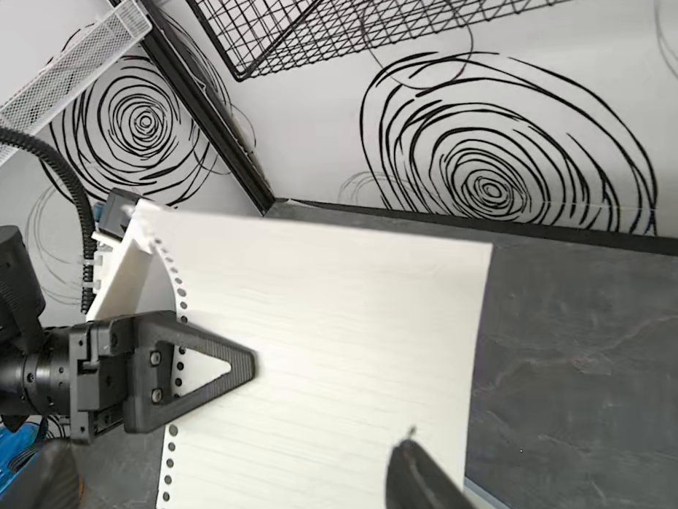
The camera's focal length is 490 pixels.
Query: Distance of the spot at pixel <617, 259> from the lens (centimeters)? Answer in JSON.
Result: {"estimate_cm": 49.9}
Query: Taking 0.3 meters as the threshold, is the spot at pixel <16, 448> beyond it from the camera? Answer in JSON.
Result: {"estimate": true}
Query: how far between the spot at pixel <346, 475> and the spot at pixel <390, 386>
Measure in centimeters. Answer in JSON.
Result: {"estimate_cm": 5.2}
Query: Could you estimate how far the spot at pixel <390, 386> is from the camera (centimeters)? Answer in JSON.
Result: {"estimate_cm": 30.2}
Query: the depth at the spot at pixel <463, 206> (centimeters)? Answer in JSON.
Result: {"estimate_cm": 65.1}
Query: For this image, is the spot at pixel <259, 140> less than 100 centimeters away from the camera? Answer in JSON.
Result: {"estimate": true}
